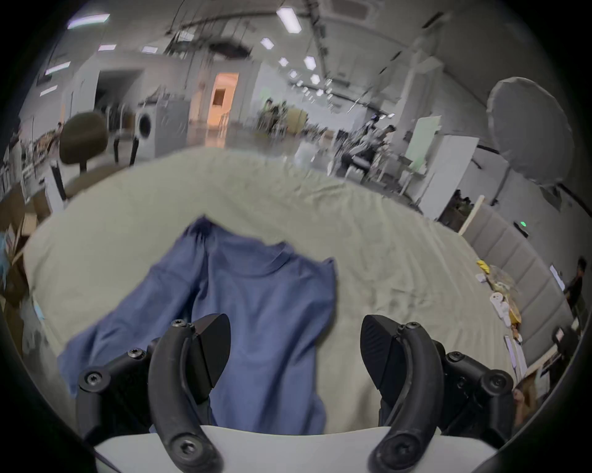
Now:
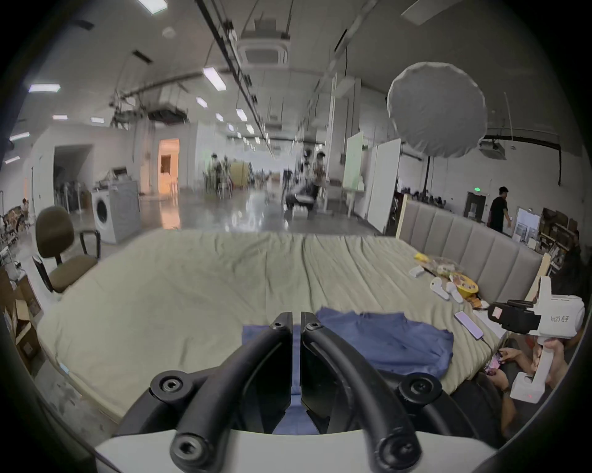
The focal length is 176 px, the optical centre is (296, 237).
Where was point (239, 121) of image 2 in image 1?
[305, 70]
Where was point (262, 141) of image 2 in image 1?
[323, 95]
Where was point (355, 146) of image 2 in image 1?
[426, 128]
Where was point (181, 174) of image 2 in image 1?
[234, 108]
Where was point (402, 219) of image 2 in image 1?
[470, 219]
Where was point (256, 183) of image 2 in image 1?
[309, 134]
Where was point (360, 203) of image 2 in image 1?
[415, 186]
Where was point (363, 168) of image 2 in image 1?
[430, 153]
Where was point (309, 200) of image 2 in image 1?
[366, 165]
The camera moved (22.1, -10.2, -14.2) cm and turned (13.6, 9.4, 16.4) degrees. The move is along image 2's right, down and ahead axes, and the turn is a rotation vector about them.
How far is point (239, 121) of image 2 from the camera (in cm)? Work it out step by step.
Match in image 1: (305, 70)
Lens distortion: too large to triangulate
Depth ≈ 620.0 cm
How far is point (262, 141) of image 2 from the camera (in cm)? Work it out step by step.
Match in image 1: (323, 95)
Lens distortion: too large to triangulate
Depth ≈ 681.5 cm
